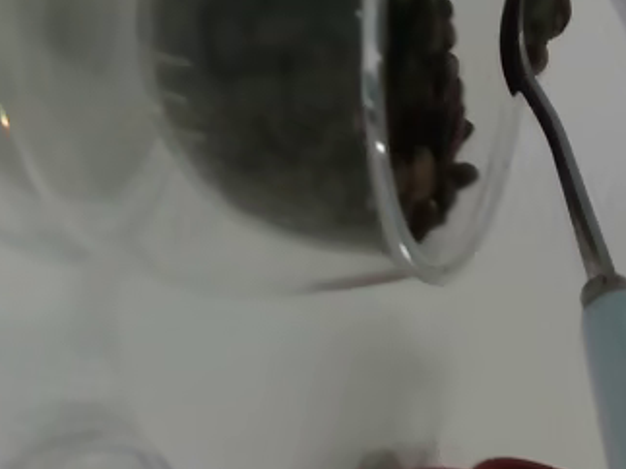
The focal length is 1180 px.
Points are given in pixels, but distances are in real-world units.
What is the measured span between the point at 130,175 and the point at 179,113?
0.149 feet

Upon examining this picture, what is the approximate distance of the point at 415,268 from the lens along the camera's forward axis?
207 mm

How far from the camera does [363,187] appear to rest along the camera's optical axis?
0.194 meters

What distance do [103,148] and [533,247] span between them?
1.253 ft

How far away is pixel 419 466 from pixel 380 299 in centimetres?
9.0

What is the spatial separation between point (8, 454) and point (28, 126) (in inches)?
2.52

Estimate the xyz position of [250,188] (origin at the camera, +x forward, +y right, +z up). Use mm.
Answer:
(217, -11, 8)

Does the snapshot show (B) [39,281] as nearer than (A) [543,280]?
Yes

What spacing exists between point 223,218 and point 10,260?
83 mm

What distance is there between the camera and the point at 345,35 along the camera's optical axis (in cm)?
18.6

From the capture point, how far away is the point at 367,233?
202 mm

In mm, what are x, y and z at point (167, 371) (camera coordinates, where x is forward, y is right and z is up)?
(282, -35, -33)

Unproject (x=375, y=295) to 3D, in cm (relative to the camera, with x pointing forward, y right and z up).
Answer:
(40.3, 2.1, -2.1)

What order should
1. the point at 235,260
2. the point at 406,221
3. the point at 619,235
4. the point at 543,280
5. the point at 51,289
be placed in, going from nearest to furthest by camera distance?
the point at 406,221 < the point at 51,289 < the point at 235,260 < the point at 543,280 < the point at 619,235

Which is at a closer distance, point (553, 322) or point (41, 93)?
point (41, 93)

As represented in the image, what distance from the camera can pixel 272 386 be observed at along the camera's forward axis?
13.20 inches

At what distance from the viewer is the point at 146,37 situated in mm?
221

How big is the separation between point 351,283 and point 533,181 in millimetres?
231

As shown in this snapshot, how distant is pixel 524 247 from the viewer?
1.903ft

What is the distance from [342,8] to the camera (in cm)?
18.7

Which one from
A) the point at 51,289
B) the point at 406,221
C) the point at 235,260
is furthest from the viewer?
the point at 235,260

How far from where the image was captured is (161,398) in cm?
28.0

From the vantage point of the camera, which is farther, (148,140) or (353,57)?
(148,140)
